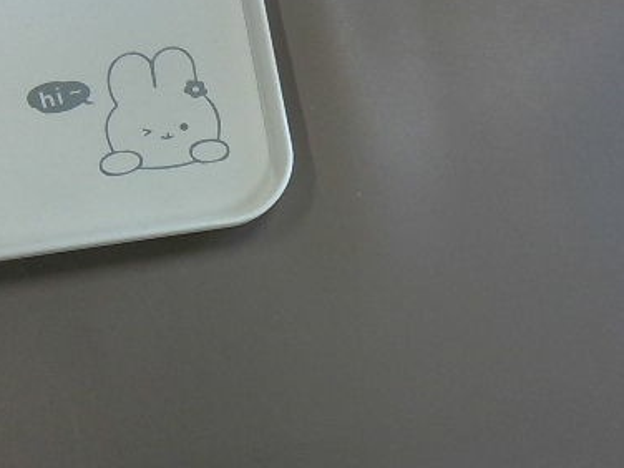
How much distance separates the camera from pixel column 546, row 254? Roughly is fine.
It's about 15 inches away.
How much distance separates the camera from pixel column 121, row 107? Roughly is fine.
That's 15 inches.
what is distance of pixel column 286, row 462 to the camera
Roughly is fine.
I'd estimate 14 inches.
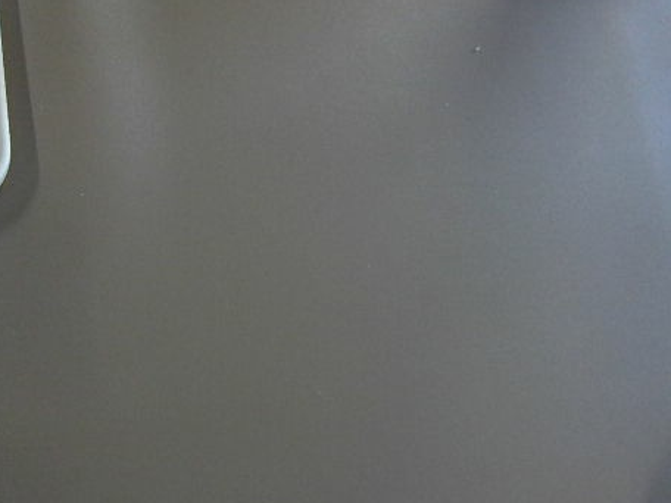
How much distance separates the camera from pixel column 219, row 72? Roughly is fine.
It's about 15 inches away.
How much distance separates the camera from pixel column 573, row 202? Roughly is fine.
That's 16 inches.
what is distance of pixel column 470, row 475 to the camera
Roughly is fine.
I'd estimate 14 inches.
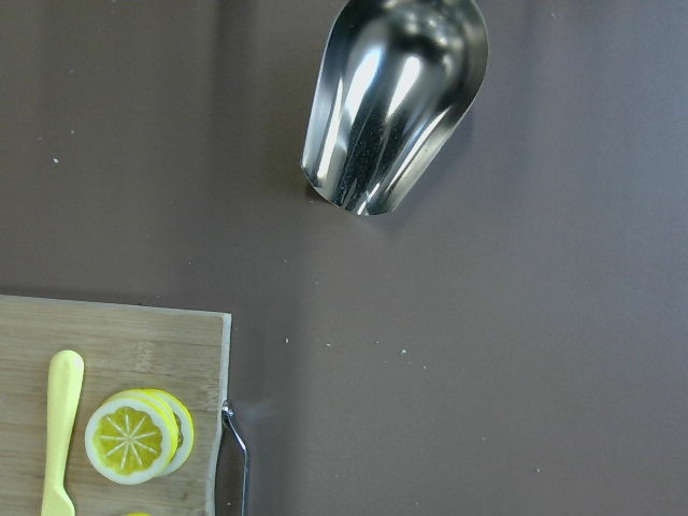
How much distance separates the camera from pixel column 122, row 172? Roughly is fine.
It's about 14 inches away.
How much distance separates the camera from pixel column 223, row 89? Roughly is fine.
That's 14 inches.
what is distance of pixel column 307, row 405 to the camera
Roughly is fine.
I'd estimate 14 inches.
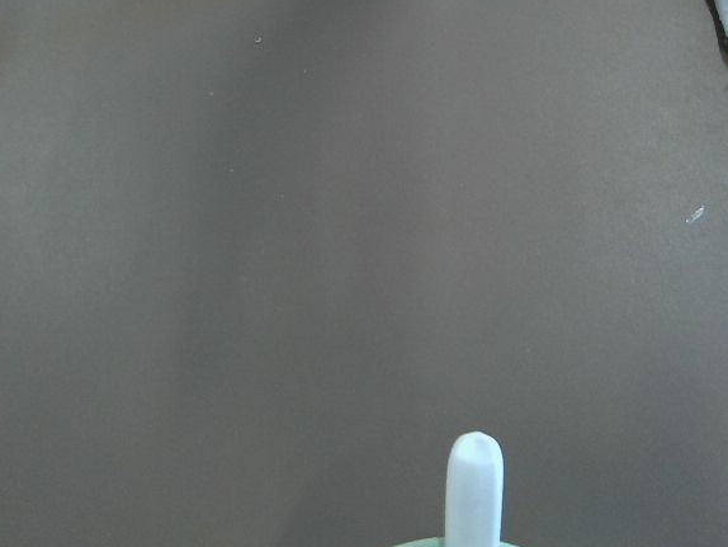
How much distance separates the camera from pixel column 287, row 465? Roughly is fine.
It's about 10 inches away.
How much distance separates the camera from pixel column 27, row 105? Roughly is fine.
That's 15 inches.
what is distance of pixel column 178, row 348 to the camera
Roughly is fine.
I'd estimate 12 inches.
